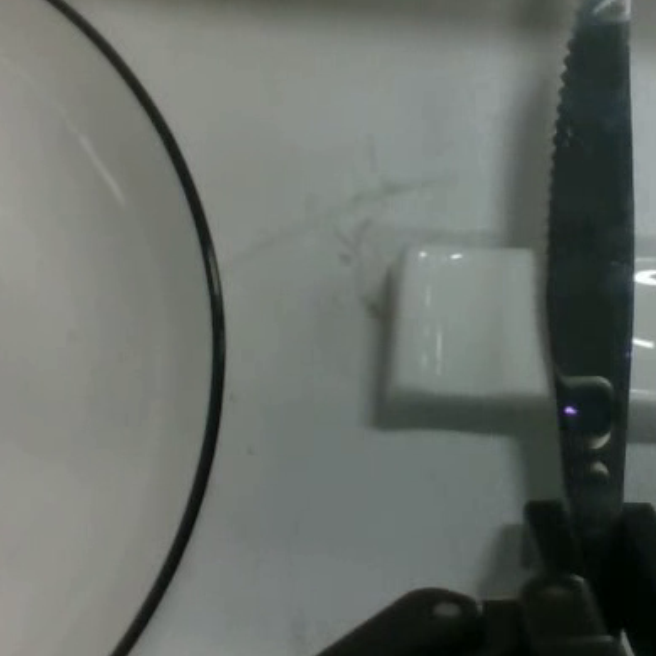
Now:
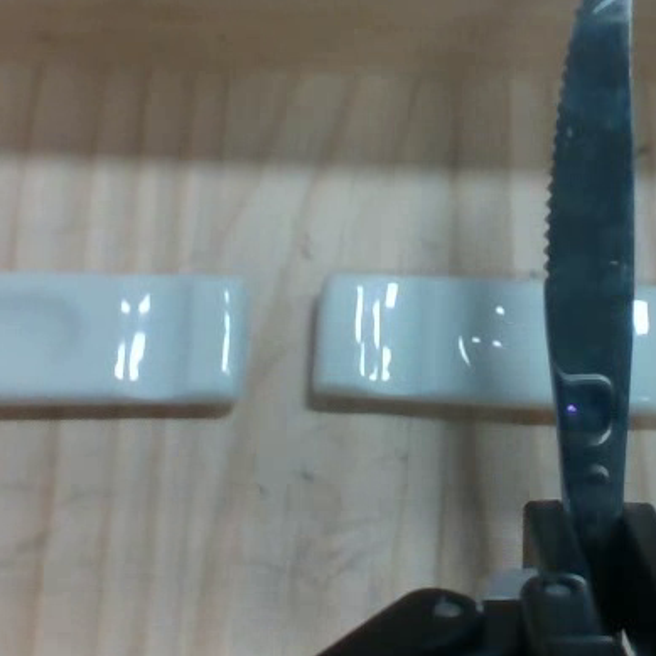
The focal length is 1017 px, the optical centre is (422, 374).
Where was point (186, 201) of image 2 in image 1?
out of view
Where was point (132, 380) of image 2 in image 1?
out of view
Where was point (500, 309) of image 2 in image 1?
out of view
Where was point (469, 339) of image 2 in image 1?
out of view
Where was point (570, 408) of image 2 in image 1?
moved
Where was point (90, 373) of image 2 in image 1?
out of view
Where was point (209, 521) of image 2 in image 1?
out of view
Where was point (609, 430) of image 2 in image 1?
moved
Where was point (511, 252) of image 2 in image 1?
out of view
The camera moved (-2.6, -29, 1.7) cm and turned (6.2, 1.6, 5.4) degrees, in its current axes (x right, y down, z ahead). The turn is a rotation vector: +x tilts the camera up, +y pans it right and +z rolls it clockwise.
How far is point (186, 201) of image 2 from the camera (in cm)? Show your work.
Match in image 1: out of view, so can't triangulate
Depth ~ 28.3 cm
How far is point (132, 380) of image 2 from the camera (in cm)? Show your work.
Match in image 1: out of view, so can't triangulate
Depth ~ 26.2 cm
